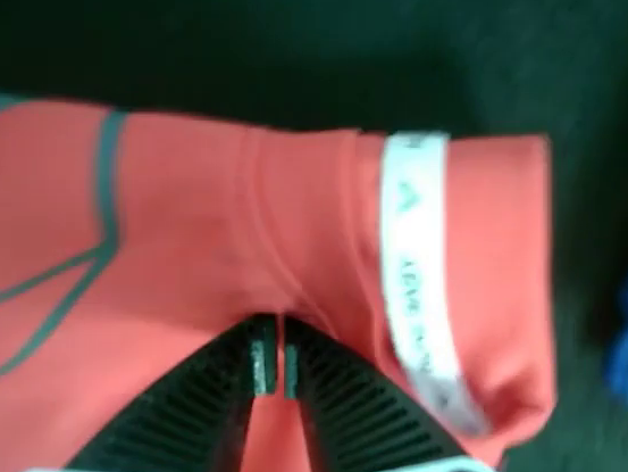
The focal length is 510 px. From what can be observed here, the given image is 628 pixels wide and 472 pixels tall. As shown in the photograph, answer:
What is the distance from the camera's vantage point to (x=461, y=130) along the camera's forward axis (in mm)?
129

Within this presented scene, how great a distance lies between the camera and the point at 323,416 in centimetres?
9.4

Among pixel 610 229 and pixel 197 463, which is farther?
pixel 610 229

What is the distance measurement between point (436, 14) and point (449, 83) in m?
0.016

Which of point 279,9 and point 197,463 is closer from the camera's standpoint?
point 197,463

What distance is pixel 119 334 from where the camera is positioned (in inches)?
5.46

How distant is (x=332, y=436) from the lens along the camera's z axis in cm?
9.0

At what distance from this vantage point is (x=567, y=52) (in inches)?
4.91

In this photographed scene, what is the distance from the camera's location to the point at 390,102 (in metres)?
0.128

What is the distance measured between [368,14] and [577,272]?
3.34 inches

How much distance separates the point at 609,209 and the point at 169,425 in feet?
0.382

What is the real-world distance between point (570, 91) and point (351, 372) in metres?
0.087

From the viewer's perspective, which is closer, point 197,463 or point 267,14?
point 197,463

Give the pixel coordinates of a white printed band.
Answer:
(416,258)

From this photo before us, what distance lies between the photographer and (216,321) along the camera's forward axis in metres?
0.135

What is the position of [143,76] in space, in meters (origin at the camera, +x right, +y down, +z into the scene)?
(-0.042, -0.039, 0.129)

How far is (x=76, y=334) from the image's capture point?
0.456 feet

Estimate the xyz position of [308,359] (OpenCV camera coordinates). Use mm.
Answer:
(-1, 27, 112)
